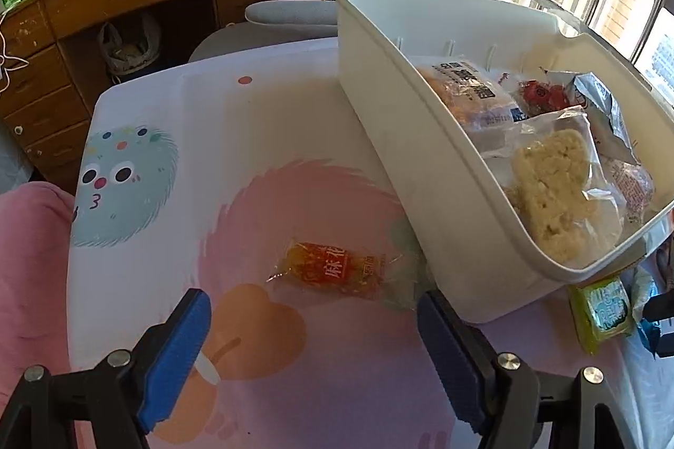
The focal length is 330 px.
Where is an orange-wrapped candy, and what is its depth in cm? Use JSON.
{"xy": [325, 267], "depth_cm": 15.6}
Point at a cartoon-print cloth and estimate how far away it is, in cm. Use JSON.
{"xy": [313, 417], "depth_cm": 13.1}
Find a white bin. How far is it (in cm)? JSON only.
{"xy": [483, 257], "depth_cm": 11.2}
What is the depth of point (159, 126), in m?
0.24
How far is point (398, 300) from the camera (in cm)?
16.4
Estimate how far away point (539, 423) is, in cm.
4.9
